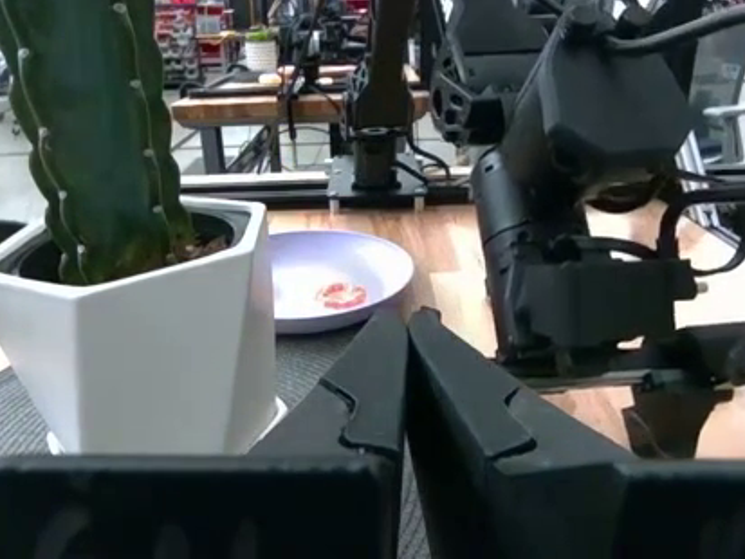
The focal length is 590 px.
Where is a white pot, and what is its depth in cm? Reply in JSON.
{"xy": [139, 352], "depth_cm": 25.0}
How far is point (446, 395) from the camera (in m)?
0.073
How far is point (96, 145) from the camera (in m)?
0.252
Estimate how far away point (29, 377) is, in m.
0.261
